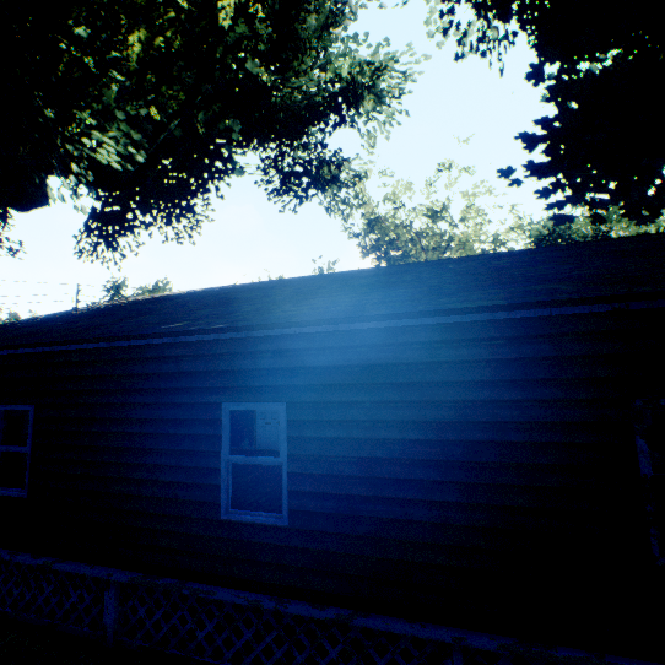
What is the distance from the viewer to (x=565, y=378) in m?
4.48

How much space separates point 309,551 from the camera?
17.1 ft

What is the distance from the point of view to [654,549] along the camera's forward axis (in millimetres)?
4101

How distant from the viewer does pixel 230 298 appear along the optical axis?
7.71m

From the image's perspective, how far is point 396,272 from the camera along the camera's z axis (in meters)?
8.14

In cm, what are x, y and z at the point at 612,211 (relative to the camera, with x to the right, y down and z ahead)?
(4762, -2068, 6727)

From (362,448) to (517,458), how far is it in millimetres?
1781

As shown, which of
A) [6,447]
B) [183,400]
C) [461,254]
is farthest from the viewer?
[461,254]

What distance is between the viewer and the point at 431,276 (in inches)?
256

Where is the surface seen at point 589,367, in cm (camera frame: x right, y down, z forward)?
(281, 37, 441)

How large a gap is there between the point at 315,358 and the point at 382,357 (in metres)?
0.92

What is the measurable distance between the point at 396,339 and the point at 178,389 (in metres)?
3.46

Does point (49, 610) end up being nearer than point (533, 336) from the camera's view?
No

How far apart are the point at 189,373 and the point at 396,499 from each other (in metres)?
3.49

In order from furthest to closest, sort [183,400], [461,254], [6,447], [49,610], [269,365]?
[461,254] > [6,447] > [49,610] > [183,400] > [269,365]

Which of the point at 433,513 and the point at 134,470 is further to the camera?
the point at 134,470

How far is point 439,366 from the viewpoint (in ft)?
16.1

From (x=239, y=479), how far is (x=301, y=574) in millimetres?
7038

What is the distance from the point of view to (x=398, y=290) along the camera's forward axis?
5.41 m

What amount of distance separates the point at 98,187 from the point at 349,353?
2194 cm

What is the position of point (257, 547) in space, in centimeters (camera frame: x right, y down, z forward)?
(-102, 290, 543)

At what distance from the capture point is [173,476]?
5955mm

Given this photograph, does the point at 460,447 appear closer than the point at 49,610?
Yes
